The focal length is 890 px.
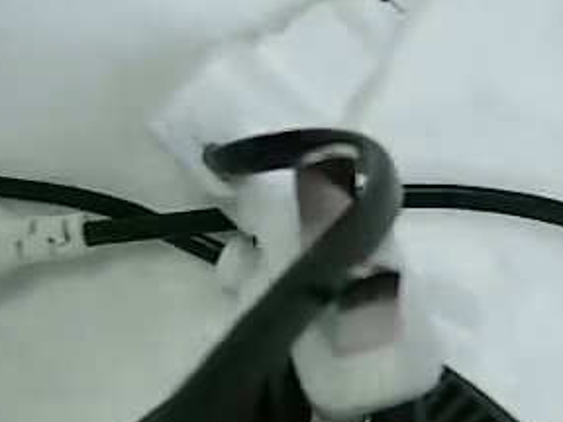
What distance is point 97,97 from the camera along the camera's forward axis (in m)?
0.19

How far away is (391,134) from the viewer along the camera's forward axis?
0.18 m

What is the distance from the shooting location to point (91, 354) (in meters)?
0.22

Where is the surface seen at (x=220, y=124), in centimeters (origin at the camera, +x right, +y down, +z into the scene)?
(-1.2, -1.8, 18.6)

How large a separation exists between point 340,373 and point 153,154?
8.9 centimetres

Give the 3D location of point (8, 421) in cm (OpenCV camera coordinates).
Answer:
(-6.8, 5.3, 23.0)

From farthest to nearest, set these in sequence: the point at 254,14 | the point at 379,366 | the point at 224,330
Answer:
the point at 224,330 > the point at 254,14 > the point at 379,366

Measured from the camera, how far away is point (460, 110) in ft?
0.58

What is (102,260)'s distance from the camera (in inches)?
8.12

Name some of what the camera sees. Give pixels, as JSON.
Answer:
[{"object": "plug", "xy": [369, 336]}]

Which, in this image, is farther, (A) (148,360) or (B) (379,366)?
(A) (148,360)

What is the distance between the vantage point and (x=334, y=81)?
0.18 meters

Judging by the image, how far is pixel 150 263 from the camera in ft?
0.67

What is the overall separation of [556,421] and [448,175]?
0.216 ft

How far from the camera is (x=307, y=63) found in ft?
0.59

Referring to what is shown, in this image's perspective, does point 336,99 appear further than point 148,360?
No

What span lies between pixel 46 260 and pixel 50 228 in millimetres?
13

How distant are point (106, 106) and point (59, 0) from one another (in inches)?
0.89
